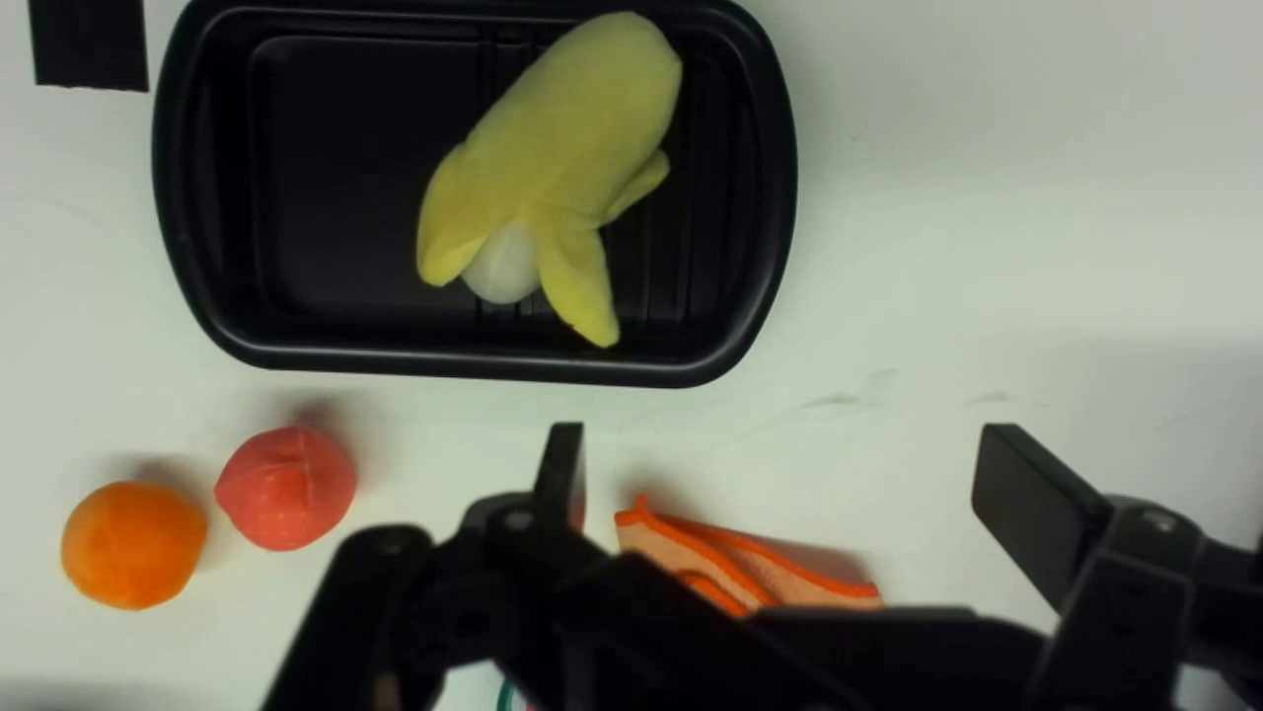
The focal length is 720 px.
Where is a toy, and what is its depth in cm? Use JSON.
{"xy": [572, 127], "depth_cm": 24.7}
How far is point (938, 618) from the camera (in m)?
0.096
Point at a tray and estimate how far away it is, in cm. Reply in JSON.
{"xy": [345, 178], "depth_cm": 31.4}
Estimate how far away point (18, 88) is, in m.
0.312
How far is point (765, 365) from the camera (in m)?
0.327
